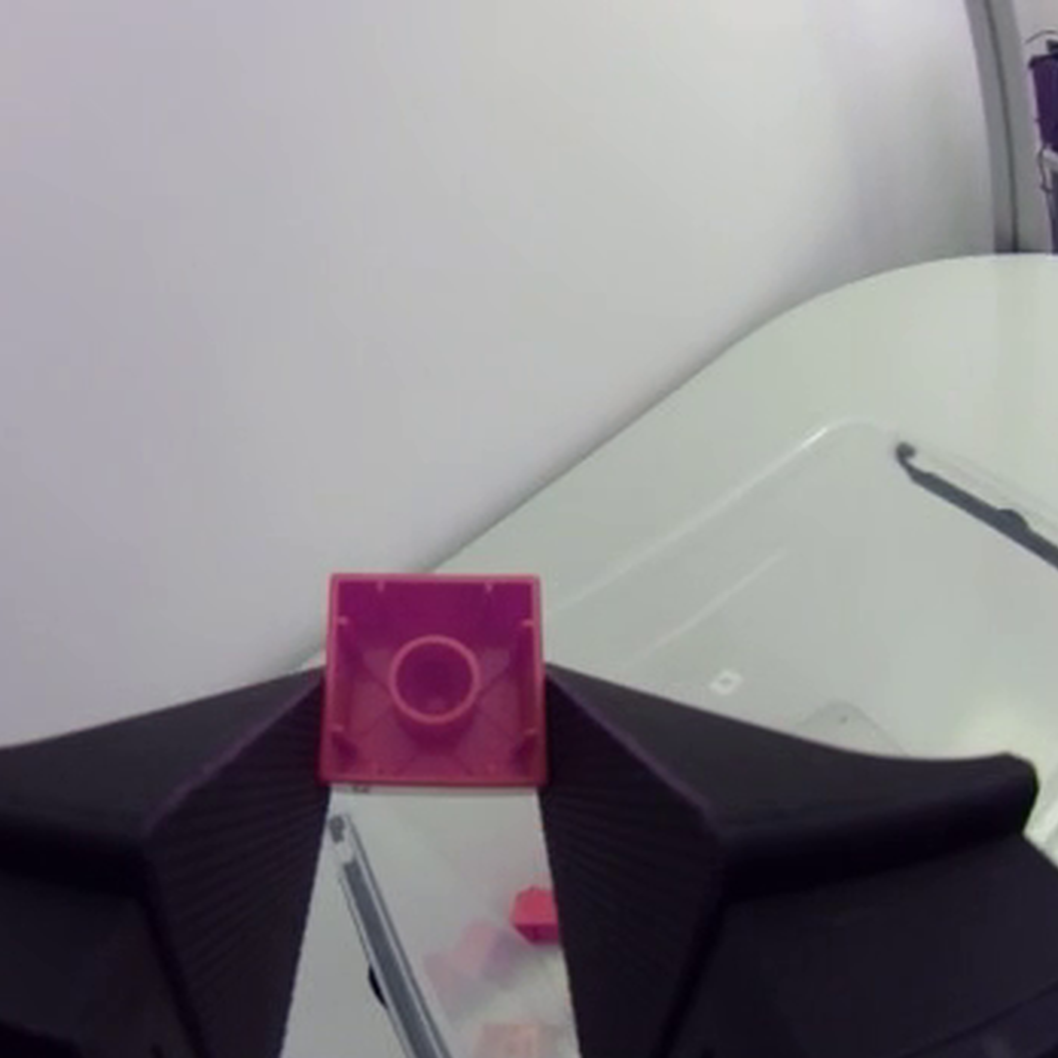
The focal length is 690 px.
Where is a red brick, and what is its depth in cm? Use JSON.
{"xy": [437, 678], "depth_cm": 9.9}
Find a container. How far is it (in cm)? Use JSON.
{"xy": [1010, 654], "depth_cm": 30.3}
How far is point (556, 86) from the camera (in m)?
0.487
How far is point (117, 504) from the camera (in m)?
0.440
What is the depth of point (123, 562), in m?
0.457
